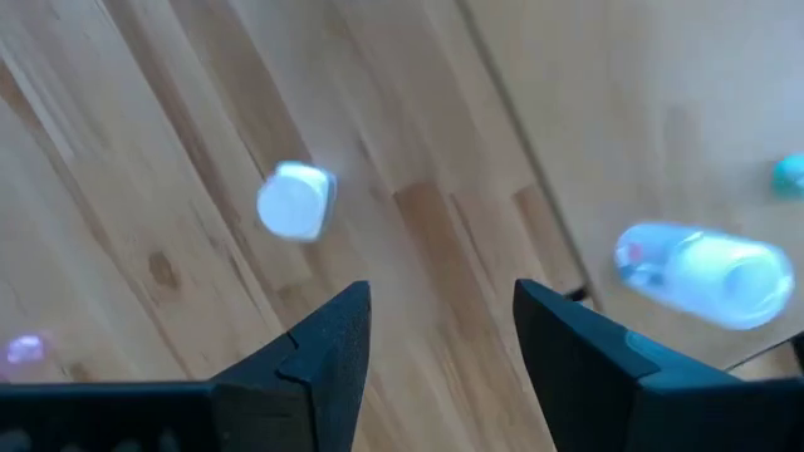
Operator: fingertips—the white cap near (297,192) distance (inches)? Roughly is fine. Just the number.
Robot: 7
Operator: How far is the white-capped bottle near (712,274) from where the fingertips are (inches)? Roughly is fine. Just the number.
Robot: 4
